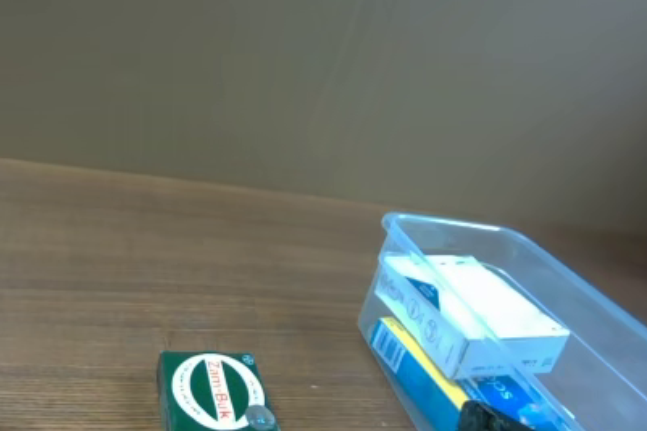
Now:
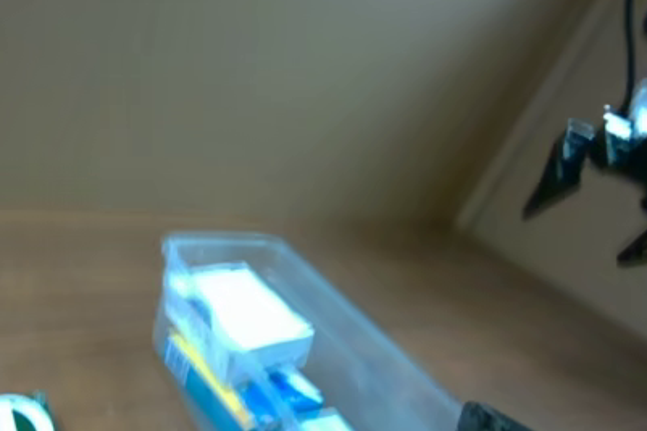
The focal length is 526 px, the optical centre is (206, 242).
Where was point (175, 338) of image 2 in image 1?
[387, 321]
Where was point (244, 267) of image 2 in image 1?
[471, 260]
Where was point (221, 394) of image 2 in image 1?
[443, 387]
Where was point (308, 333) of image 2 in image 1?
[563, 334]
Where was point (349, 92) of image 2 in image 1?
[603, 73]
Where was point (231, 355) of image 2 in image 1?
[467, 343]
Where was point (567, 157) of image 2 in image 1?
out of view
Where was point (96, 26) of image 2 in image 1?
out of view
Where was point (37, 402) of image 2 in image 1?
[246, 362]
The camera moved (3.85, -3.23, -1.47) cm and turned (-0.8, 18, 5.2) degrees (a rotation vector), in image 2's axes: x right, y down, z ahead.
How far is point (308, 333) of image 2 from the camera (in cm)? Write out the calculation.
Same point in image 1: (563, 334)
Lens distortion: small
With the camera's turn undone = (563, 334) rotated by (0.8, -18, -5.2) degrees = (363, 293)
Disparity in x = 363 - 308 = 55 px
Pixels from centre = 363 - 206 = 157 px
Depth = (focal length · move right - pixels from centre · move ahead) / disparity = (526 · 3.85 - 157 · (-1.47)) / 55 = (2025.1 - (-230.79)) / 55 = 2255.89 / 55 = 41.0 cm
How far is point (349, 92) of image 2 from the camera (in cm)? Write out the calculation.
Same point in image 1: (603, 73)
Lens distortion: too large to triangulate
Depth ≈ 77.2 cm
